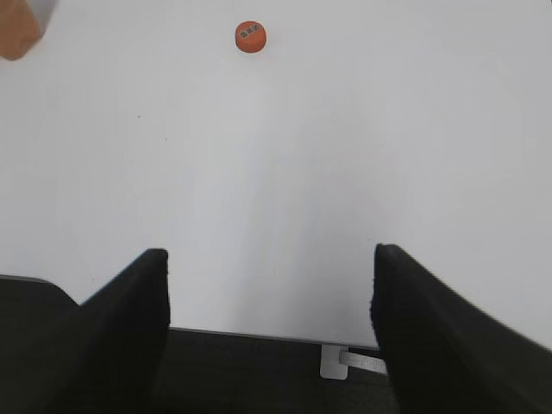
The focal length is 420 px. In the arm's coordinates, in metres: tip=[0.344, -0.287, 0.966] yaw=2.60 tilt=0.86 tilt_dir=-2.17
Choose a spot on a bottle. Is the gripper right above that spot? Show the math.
Bottle: pixel (20, 28)
Spot straight below the gripper: (251, 347)
Error right in the picture ~ -0.205 m
Error up in the picture ~ 0.261 m
Picture right, in the arm's axes = (cos(yaw), sin(yaw)) = (cos(2.60), sin(2.60)) = (-0.857, 0.516)
Picture up, in the arm's axes = (-sin(yaw), cos(yaw)) = (-0.516, -0.857)
Move = error right * picture right + error up * picture up = -0.205 * (-0.857, 0.516) + 0.261 * (-0.516, -0.857) = (0.041, -0.329) m
New position = tip + move = (0.344, -0.287) + (0.041, -0.329) = (0.385, -0.616) m
Distance to move = sqrt(0.041**2 + (-0.329)**2) = 0.332 m
Lined up (within 0.02 m)? 0.332 >= 0.02, so no
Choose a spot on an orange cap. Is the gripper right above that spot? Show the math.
Orange cap: pixel (250, 32)
Spot straight below the gripper: (251, 347)
Error right in the picture ~ -0.005 m
Error up in the picture ~ 0.274 m
Picture right, in the arm's axes = (cos(yaw), sin(yaw)) = (cos(2.60), sin(2.60)) = (-0.857, 0.516)
Picture up, in the arm's axes = (-sin(yaw), cos(yaw)) = (-0.516, -0.857)
Move = error right * picture right + error up * picture up = -0.005 * (-0.857, 0.516) + 0.274 * (-0.516, -0.857) = (-0.137, -0.237) m
New position = tip + move = (0.344, -0.287) + (-0.137, -0.237) = (0.207, -0.524) m
Distance to move = sqrt((-0.137)**2 + (-0.237)**2) = 0.274 m
Lined up (within 0.02 m)? 0.274 >= 0.02, so no
